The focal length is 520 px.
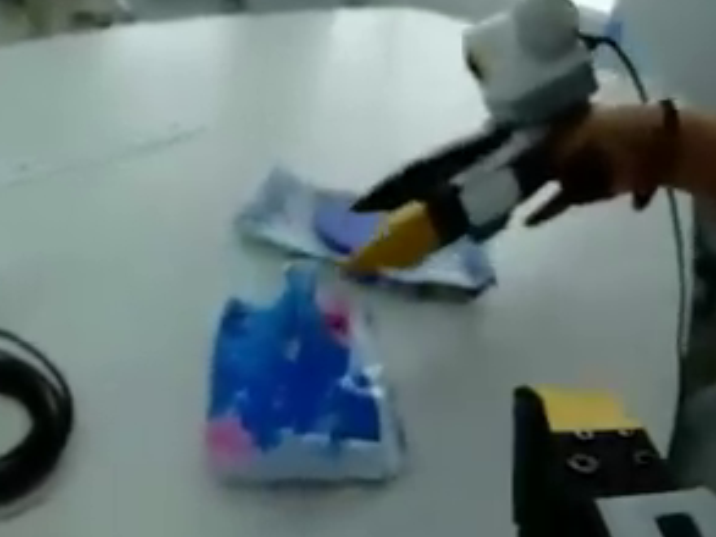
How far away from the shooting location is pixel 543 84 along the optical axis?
0.876 ft

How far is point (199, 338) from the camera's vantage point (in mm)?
316

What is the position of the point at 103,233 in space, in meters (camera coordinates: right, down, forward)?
(-0.202, -0.025, 0.378)

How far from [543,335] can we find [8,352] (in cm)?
36.8

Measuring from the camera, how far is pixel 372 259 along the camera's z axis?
0.849 feet

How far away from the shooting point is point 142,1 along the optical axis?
215.2 cm

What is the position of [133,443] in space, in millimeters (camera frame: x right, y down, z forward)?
(-110, 95, 242)

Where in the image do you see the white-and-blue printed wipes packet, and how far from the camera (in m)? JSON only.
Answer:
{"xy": [323, 223], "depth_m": 0.434}

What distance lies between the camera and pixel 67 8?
8.432 feet

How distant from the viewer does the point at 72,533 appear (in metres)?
0.19

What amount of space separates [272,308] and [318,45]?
2.910 ft

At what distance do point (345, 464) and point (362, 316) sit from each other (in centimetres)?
13.5

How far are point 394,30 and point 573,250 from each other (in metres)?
1.12

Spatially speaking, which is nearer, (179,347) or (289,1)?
(179,347)

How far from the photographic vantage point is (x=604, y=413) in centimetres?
9.5

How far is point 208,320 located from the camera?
0.33 meters

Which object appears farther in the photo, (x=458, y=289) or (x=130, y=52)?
(x=130, y=52)

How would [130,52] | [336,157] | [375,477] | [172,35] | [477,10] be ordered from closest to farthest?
[375,477]
[336,157]
[130,52]
[172,35]
[477,10]

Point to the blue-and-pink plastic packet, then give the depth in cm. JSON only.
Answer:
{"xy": [301, 389], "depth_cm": 27.7}
